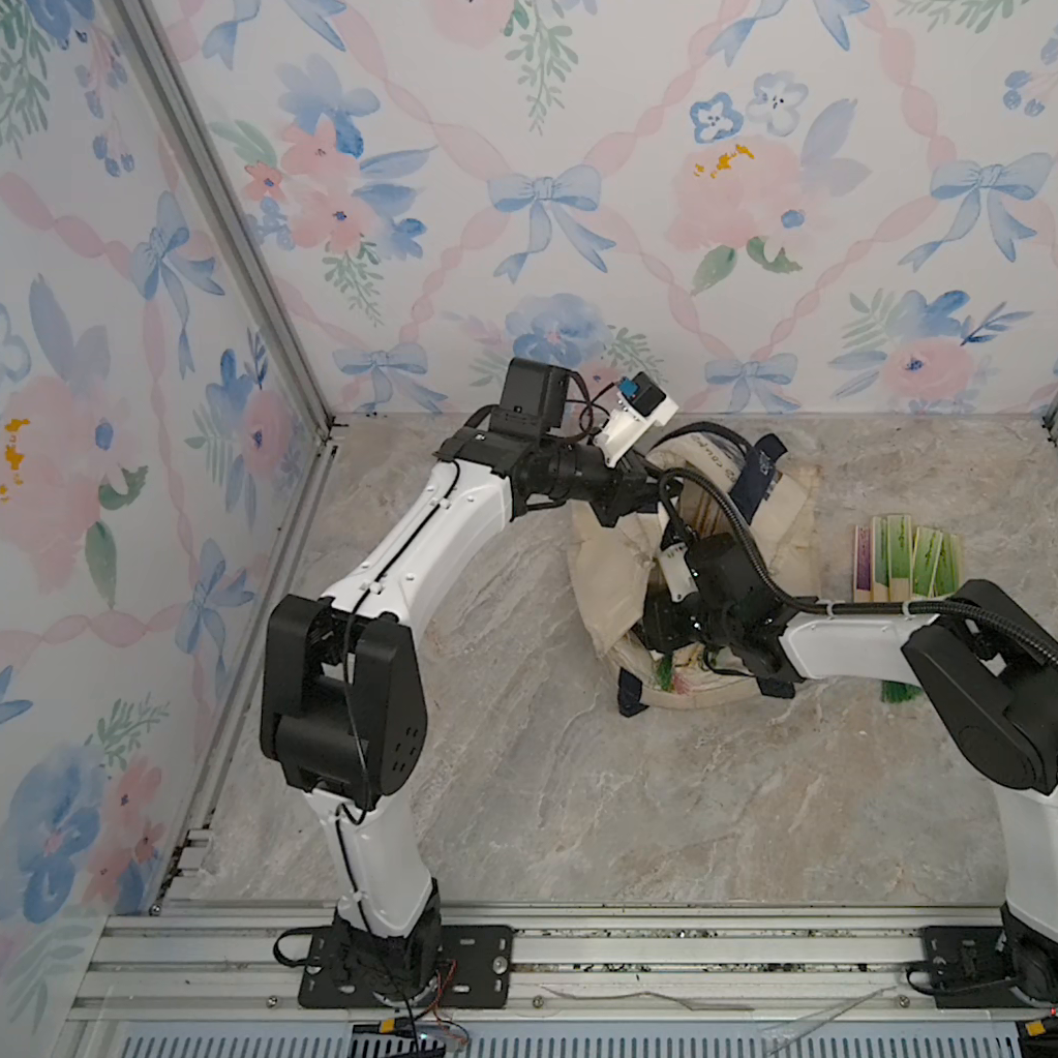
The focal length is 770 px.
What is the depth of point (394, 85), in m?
0.89
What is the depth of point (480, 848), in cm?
83.2
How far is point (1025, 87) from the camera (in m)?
0.89
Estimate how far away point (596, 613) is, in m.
0.90
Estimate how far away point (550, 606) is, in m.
1.02
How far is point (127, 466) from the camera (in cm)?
81.3
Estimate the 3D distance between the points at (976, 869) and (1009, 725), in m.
0.39
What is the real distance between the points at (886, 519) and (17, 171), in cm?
102.7
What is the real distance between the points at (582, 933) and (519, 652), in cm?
32.6
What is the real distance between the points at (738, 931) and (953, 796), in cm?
28.2
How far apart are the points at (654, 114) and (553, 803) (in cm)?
80.5
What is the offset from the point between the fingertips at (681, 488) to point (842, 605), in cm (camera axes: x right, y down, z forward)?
13.7, 10.6, -15.3
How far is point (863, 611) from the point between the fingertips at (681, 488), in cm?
25.6
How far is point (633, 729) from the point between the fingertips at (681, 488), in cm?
29.7
